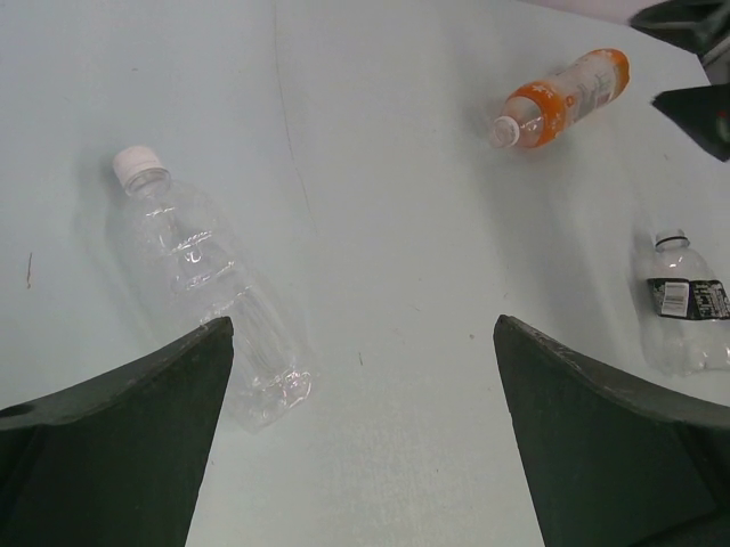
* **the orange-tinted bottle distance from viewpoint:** 447 mm.
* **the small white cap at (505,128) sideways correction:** 141 mm to the right.
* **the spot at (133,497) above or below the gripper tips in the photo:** Below.
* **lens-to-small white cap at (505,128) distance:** 448 mm.
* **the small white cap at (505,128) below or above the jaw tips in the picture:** Above.
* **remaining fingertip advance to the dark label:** 176 mm.
